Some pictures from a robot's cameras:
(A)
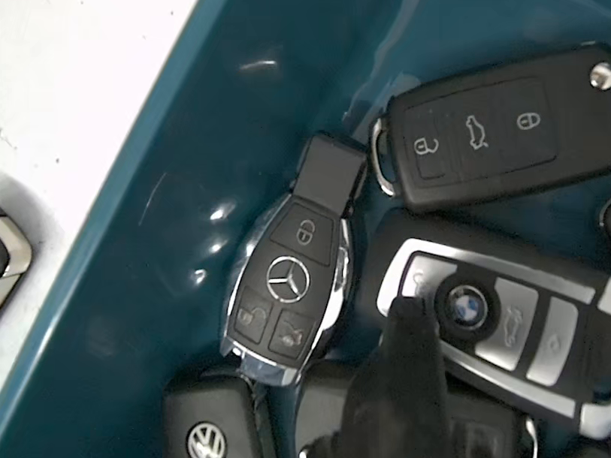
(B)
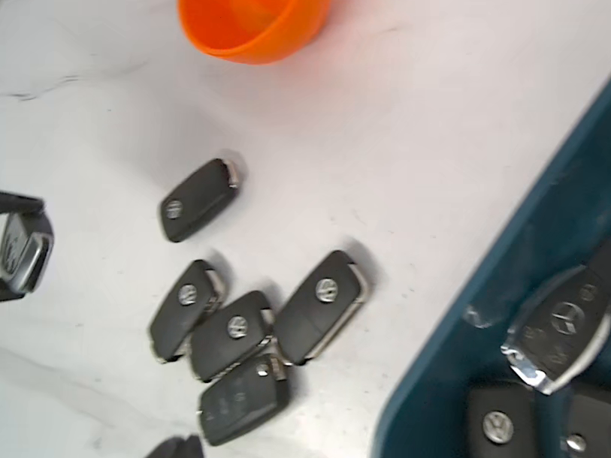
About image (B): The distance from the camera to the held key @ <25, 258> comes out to 29 cm.
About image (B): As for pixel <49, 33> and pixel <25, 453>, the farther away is pixel <49, 33>.
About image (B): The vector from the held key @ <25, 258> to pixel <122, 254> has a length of 14 cm.
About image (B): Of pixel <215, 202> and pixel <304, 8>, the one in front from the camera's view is pixel <304, 8>.
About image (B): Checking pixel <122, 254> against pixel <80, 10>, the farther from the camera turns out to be pixel <80, 10>.
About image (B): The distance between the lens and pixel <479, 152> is 26 cm.
